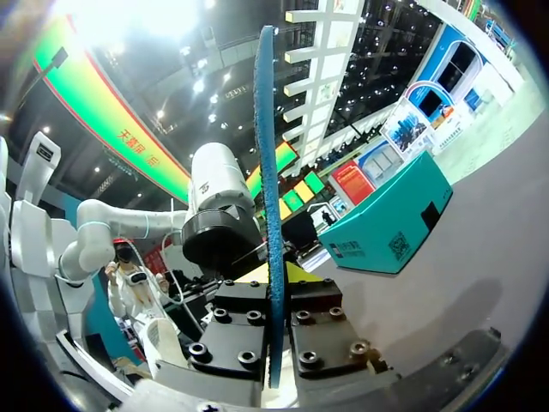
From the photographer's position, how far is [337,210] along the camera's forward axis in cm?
768.5

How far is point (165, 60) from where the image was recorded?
3028 mm

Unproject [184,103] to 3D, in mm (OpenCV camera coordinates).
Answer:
(-2934, -2924, 4556)

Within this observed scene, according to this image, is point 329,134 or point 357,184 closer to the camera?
point 357,184

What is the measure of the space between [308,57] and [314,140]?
14.219 ft

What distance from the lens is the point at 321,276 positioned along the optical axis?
63.6cm

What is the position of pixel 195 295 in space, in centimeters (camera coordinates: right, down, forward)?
(-100.3, 118.2, 179.5)

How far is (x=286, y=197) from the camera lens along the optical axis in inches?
326.02

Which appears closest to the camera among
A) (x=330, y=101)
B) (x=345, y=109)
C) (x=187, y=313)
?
(x=187, y=313)

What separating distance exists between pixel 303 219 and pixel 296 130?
3.811m

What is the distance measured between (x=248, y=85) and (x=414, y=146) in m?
6.207

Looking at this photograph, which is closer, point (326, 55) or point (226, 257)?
point (226, 257)

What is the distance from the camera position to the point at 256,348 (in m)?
0.048

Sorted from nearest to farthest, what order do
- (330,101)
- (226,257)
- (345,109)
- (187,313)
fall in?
(226,257) → (187,313) → (330,101) → (345,109)

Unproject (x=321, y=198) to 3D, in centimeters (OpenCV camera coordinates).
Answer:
(194.4, 4.9, 812.4)

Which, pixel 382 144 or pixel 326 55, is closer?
pixel 326 55

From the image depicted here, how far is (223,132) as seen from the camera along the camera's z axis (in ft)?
20.589

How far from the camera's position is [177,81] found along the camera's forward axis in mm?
3839

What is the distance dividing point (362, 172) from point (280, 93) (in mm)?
4654

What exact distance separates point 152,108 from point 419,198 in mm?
6176

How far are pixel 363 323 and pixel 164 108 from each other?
621.1cm

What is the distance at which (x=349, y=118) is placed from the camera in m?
7.792

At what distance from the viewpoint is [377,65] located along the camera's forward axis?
5.326 metres
